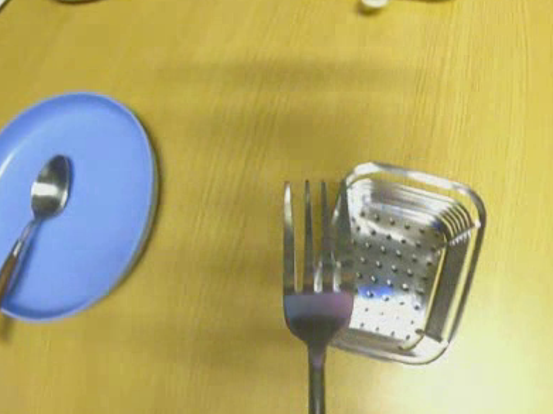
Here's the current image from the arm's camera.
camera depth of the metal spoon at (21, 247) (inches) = 13.9
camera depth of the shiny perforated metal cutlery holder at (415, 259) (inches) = 11.7
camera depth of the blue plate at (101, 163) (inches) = 14.8
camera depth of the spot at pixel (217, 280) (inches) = 13.3
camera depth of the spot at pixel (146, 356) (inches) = 13.1
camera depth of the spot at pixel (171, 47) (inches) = 16.2
